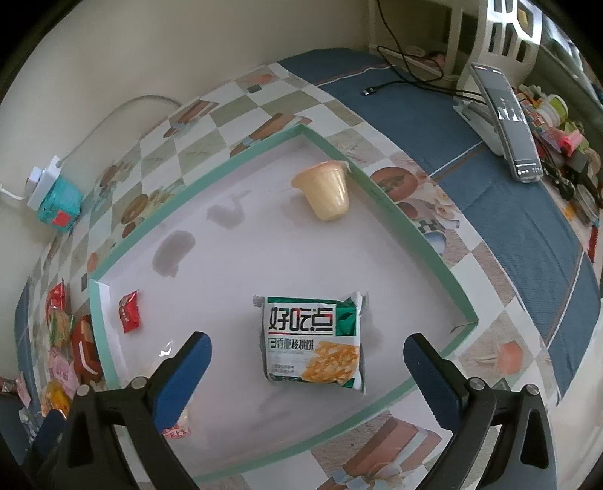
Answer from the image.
- Estimate the distance from the camera to the surface at <426, 154>. Answer in cm.
= 20.1
- For this image, determine the depth of the surface at <394, 295>. Answer in cm.
= 16.0
- camera to the surface at <427, 201> distance pls
Answer in cm.
= 18.2
